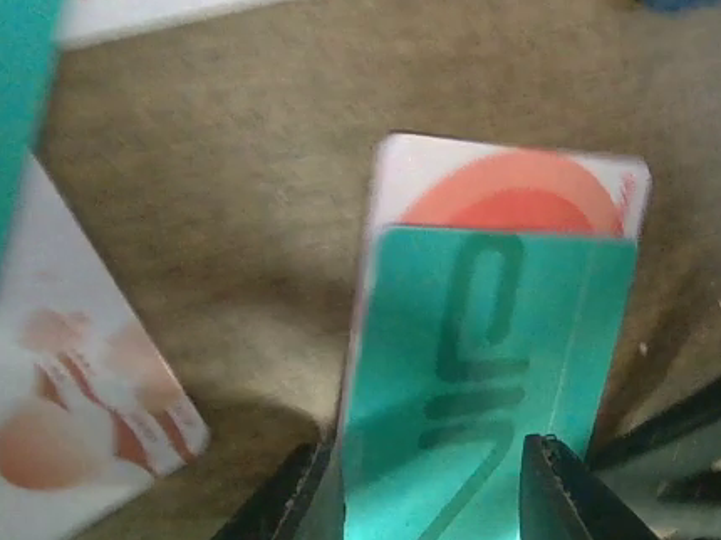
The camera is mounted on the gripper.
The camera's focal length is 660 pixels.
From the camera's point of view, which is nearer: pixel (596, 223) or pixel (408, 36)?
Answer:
Pixel (408, 36)
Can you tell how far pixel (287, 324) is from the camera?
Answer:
8.8cm
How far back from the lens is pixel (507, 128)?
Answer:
9.3cm
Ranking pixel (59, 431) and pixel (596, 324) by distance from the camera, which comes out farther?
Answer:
Pixel (596, 324)
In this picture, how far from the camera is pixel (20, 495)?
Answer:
8.0cm
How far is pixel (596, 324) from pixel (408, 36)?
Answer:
6.3cm
